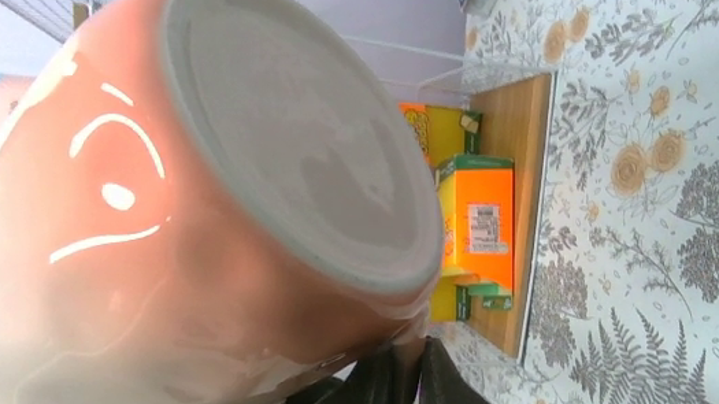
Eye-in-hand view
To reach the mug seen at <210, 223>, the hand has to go left.
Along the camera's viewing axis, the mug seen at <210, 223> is 0.090 meters out.
